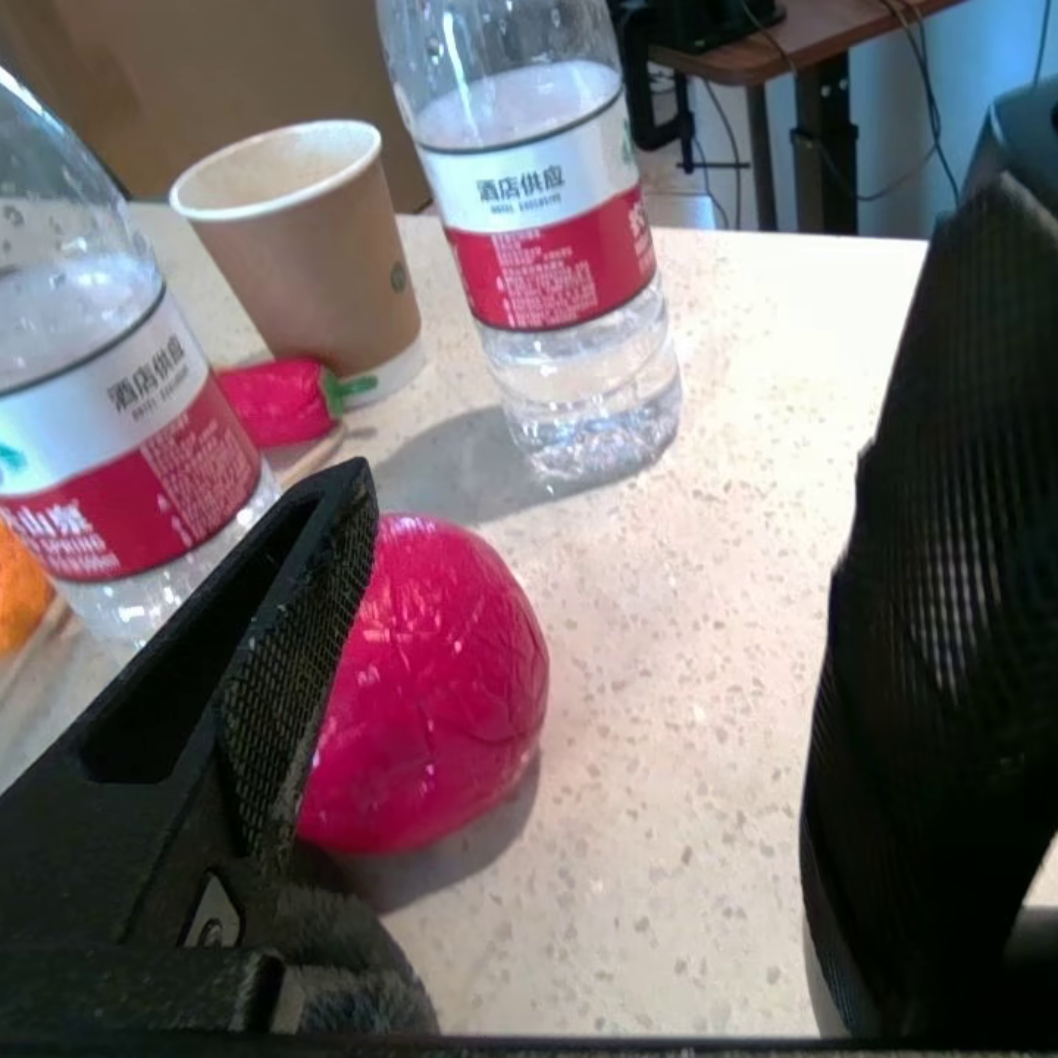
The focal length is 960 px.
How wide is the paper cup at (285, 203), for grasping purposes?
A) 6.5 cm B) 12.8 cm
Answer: A
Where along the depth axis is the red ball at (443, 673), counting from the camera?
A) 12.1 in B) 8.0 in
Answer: B
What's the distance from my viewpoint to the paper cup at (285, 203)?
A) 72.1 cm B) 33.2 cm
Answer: B
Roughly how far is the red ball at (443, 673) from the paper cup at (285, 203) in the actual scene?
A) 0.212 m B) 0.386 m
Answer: A
